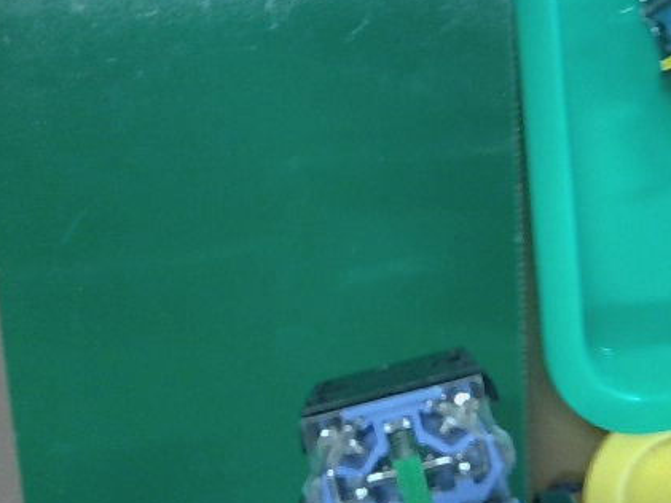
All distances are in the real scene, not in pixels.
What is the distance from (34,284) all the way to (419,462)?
127 mm

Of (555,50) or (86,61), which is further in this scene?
(555,50)

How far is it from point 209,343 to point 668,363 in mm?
174

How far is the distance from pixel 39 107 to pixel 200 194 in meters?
0.048

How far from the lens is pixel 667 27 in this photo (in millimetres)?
253

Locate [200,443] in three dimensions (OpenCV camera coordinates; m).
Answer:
(-0.039, 0.055, 0.214)

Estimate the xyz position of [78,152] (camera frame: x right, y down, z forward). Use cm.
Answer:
(-6.9, -2.7, 20.5)

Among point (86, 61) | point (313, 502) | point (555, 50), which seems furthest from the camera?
point (555, 50)

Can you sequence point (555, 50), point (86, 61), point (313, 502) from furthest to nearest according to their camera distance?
point (555, 50), point (86, 61), point (313, 502)

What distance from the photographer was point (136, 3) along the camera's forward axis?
20.1 centimetres

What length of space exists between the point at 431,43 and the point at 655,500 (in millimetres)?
209

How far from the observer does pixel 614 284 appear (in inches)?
10.93

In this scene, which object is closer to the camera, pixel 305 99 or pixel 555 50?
pixel 305 99

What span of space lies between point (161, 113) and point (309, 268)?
58 millimetres

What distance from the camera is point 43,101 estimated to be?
0.667 feet

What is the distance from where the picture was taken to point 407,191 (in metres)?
0.206

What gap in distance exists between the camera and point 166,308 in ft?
0.688

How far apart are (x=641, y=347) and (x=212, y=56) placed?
0.193 m

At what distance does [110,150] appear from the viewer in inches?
8.07

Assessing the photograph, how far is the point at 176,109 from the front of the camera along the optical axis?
204mm

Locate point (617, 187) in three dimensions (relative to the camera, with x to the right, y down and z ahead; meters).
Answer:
(0.107, -0.025, 0.274)

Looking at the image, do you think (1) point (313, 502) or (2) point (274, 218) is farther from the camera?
(2) point (274, 218)

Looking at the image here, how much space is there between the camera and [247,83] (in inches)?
8.00
